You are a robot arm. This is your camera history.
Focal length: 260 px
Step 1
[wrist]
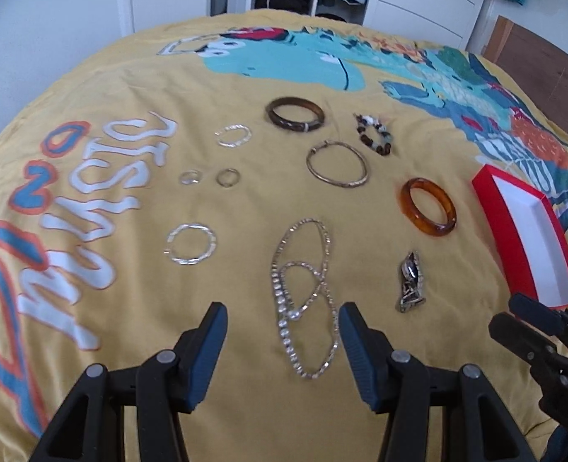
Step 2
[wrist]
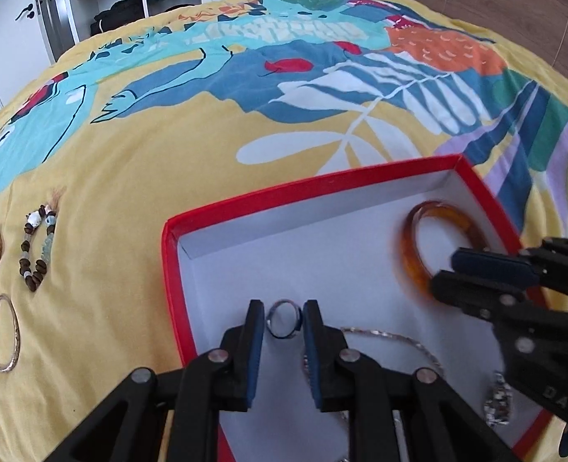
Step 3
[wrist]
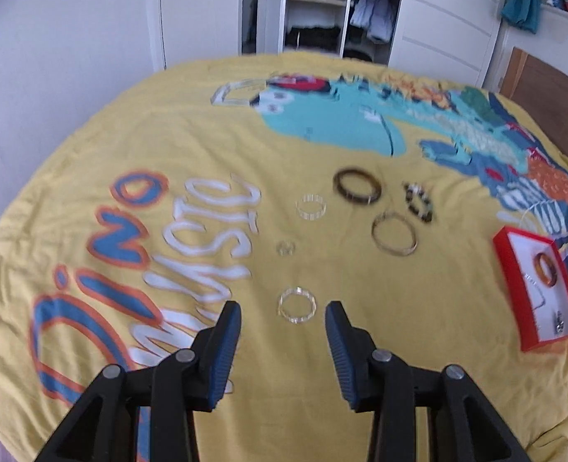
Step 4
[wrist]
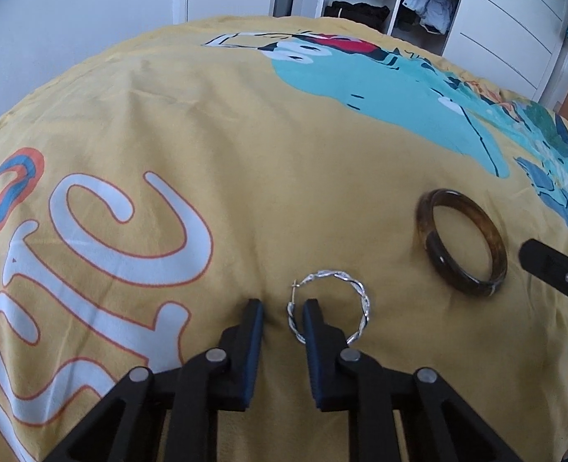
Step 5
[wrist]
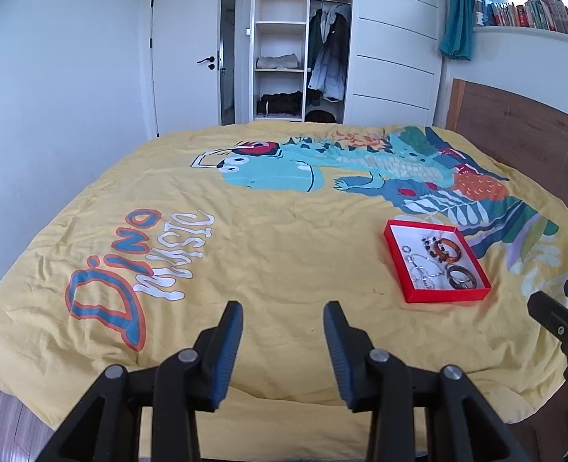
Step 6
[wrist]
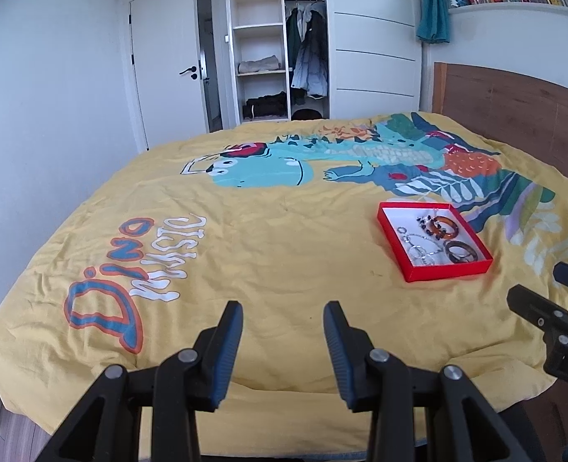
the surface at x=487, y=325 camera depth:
28.8 centimeters
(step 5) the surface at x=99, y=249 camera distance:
47.3 centimeters
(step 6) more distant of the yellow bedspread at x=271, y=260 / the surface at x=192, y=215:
the surface at x=192, y=215
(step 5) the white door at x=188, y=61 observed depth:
167.2 centimeters
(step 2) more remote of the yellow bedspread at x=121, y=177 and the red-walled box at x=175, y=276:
the yellow bedspread
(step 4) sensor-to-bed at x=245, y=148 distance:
14.8 centimeters
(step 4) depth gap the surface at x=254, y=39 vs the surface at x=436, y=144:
16.3 centimeters
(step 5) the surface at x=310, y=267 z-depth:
47.1 centimeters
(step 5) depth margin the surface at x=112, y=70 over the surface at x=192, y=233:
90.2 centimeters
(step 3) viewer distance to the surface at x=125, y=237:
28.1 centimeters
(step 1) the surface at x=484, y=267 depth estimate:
20.9 centimeters
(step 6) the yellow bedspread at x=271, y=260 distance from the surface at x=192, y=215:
26.6 centimeters
